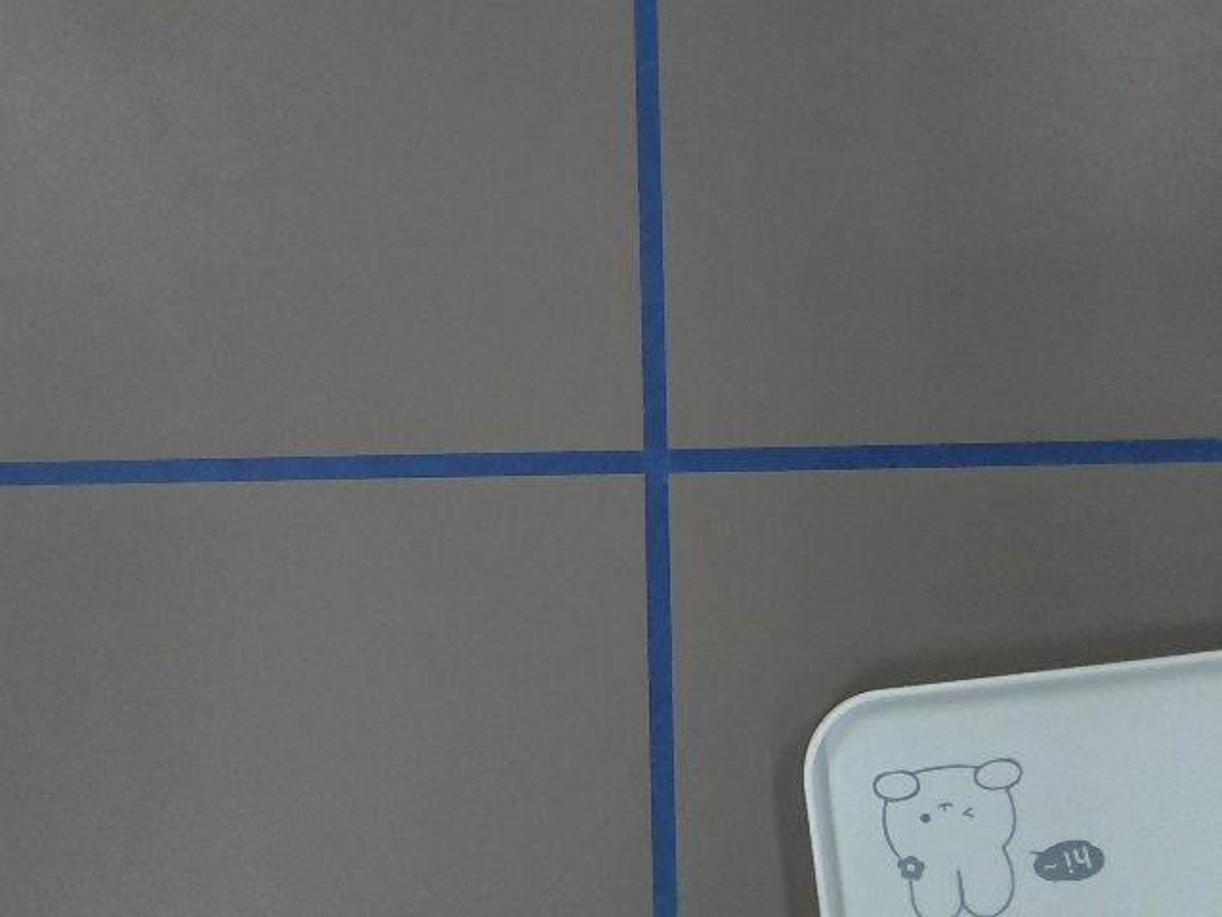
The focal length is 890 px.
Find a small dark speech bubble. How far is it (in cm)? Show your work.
Pixel: (1066, 864)
Endpoints: (1033, 861), (1104, 861)
Size in the image = 1104 - 1033 = 71 px
True size ≈ 2.9 cm
Distance = focal length × true size / size in the image = 890 × 2.9 / 71 = 36.4 cm
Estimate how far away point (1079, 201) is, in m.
0.37
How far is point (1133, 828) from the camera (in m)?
0.36
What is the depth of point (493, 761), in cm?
36.6
